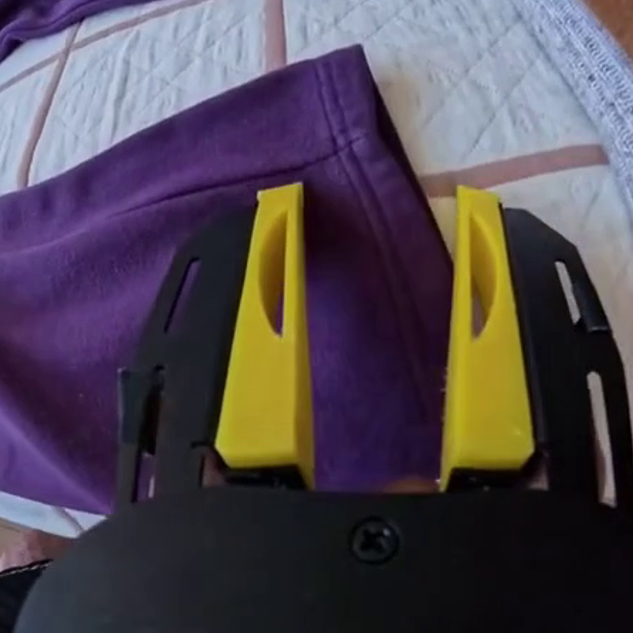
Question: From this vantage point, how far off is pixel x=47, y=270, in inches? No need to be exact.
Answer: 7 inches.

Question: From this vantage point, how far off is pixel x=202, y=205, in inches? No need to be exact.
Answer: 7 inches.

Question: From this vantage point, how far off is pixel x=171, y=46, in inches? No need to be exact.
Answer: 8 inches.

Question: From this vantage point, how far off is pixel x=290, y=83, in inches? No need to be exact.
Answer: 7 inches.

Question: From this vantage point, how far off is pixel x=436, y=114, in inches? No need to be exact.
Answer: 6 inches.

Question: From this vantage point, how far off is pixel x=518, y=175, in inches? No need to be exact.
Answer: 6 inches.

